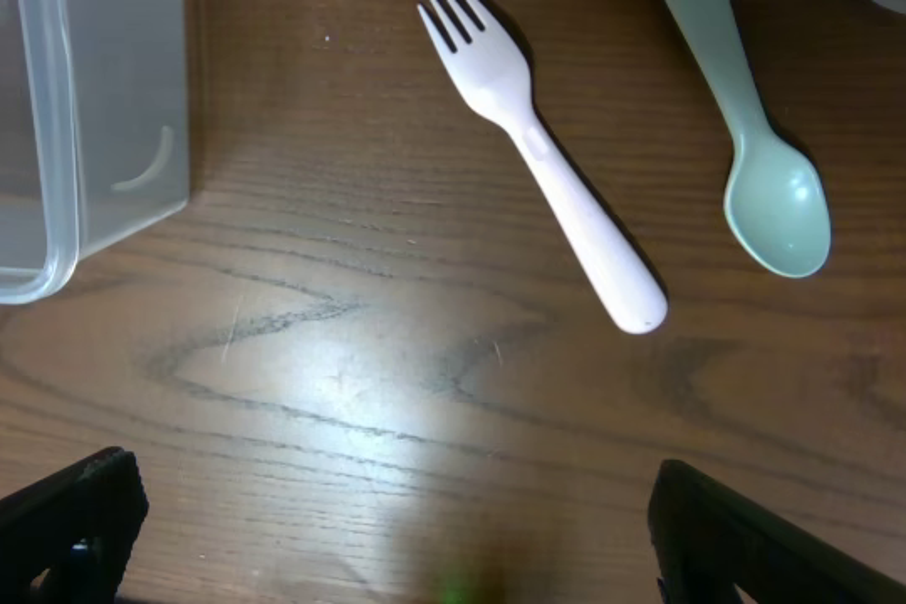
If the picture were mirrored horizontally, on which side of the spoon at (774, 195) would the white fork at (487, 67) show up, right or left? Right.
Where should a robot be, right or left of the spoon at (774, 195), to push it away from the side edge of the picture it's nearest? Right.
